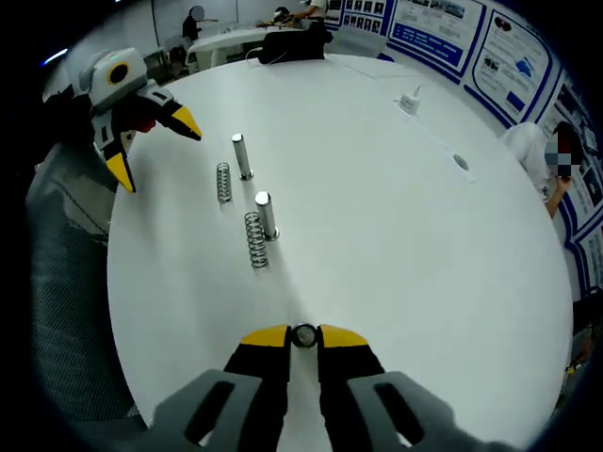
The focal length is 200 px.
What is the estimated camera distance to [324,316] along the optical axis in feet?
0.512

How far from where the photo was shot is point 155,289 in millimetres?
153

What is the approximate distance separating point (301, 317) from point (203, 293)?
9.0 centimetres

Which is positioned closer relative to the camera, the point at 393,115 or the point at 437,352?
the point at 437,352

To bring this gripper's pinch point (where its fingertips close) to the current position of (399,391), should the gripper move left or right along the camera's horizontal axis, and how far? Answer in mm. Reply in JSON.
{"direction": "right", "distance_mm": 27}

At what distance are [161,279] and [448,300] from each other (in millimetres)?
299

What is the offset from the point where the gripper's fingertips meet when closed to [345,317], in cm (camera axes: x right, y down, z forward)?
(3.0, 1.1, 3.1)

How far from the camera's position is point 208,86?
364mm

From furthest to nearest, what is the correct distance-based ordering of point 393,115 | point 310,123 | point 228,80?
point 228,80 → point 393,115 → point 310,123

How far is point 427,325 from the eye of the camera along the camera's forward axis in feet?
0.502

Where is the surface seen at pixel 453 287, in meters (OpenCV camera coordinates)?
(0.167, 0.062, 0.171)

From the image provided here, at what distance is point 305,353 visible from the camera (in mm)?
141

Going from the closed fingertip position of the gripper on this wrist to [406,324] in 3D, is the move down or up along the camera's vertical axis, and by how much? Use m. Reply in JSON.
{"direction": "down", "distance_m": 0.024}

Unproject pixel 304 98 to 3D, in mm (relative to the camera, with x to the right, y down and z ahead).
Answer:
(0, -257, 319)

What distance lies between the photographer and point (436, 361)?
0.135 metres

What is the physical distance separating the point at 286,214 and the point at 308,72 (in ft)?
1.522

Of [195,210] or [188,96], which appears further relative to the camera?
[188,96]

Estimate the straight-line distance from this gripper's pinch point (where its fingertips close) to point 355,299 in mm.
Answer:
56

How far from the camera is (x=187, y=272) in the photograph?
16.4 cm

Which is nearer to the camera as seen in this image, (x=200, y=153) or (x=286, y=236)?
(x=286, y=236)

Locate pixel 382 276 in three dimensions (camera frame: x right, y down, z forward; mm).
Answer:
(73, 42, 175)

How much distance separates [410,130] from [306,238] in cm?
29.9

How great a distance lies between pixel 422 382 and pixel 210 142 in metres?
0.396

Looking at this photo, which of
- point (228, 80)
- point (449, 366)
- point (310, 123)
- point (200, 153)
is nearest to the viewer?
point (449, 366)

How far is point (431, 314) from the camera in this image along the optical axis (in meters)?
0.158

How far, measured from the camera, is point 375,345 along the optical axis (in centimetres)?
14.6

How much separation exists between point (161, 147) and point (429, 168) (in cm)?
43.4
